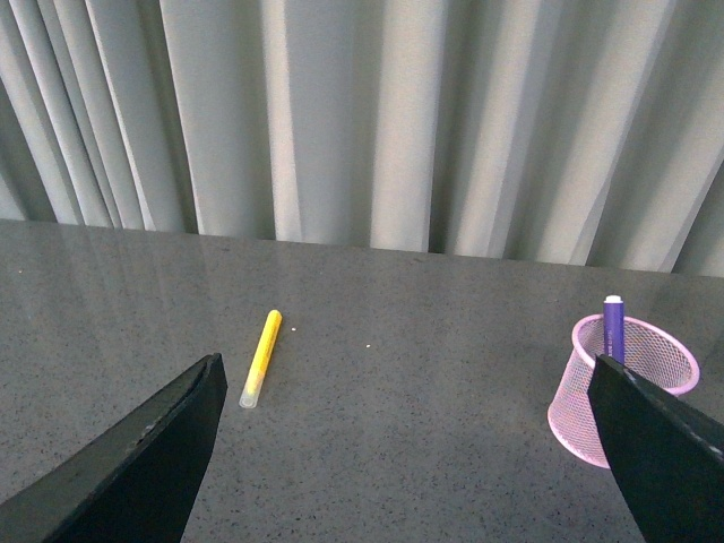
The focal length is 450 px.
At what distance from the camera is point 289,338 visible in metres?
0.491

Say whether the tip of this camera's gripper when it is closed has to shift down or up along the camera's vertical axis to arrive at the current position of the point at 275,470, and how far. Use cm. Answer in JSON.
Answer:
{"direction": "down", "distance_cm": 13.0}

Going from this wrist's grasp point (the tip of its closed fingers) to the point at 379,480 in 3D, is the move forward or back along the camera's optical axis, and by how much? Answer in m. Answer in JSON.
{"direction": "forward", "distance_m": 0.249}

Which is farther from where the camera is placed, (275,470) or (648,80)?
(648,80)

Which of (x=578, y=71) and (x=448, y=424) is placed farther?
(x=578, y=71)

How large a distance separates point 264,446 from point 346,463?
0.070m

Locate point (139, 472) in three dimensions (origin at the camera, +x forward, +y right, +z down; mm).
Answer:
(68, -34, 30)

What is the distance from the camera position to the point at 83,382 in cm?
42.6

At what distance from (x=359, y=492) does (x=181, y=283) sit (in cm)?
36.5

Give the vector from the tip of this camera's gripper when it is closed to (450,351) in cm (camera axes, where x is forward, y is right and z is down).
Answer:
(38.5, 8.7, 5.7)

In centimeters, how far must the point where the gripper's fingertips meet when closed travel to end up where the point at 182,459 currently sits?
4.8

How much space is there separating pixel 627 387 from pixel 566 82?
588 mm

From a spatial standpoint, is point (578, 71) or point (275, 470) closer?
point (275, 470)

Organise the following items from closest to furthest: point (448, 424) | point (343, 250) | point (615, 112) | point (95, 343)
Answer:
point (448, 424) → point (95, 343) → point (615, 112) → point (343, 250)

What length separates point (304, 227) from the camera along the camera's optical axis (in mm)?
661

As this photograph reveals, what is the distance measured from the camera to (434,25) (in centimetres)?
49.9

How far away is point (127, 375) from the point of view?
17.15 inches

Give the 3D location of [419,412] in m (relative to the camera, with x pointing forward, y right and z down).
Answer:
(0.412, 0.052, 0.122)

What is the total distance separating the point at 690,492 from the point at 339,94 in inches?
22.62

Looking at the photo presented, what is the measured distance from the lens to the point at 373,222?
667 millimetres

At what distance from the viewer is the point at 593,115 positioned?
557mm

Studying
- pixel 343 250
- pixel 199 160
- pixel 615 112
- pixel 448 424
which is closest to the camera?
pixel 448 424

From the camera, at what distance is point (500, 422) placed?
40.6 cm

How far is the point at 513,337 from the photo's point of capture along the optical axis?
0.511 meters

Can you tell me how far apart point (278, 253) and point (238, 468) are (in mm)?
354

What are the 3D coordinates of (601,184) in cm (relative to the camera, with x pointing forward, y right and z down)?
(58.4, 31.2, -12.2)

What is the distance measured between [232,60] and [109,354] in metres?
0.383
